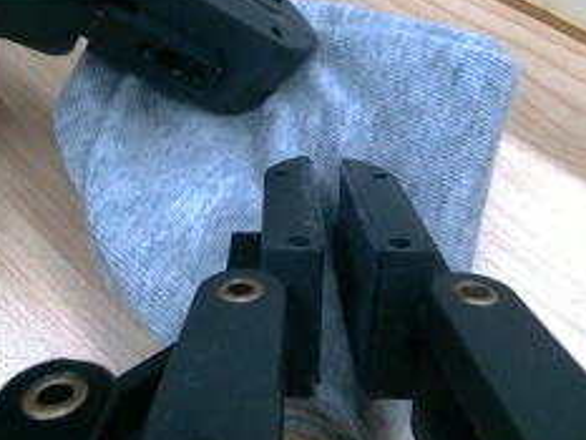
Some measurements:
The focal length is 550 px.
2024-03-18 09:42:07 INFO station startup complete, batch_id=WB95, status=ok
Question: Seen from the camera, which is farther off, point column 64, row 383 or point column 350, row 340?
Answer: point column 350, row 340

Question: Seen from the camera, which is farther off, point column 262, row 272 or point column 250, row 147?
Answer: point column 250, row 147

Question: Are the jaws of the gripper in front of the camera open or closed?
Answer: The gripper's jaws are nearly closed, with just a narrow gap between them.

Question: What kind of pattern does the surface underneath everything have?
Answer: Light wood grain

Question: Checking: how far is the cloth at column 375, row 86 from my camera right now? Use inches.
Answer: 3.7 in

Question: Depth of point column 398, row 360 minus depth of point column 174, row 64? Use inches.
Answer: -1.0 in

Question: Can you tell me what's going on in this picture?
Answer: Black robot gripper jaws are positioned over a light blue piece of fabric on a wooden surface, with another black mechanical part reaching in from the upper left.

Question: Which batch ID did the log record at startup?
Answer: The log recorded the batch ID WB95.

